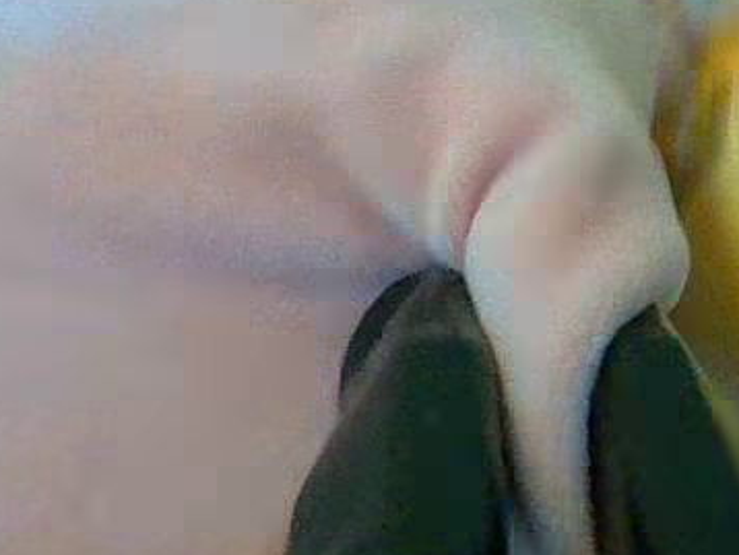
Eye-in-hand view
Input: Of the two, the surface at [463, 316] and the surface at [215, 209], which one is farther back?
Output: the surface at [215, 209]
Input: Of the two, the surface at [149, 252] and the surface at [533, 541], which one is farther back?
Output: the surface at [149, 252]
Input: Checking: how far is the surface at [312, 219] from my camera right now?
Output: 0.101 meters
Input: Quick one: depth of the surface at [296, 174]?
Output: 0.102 meters
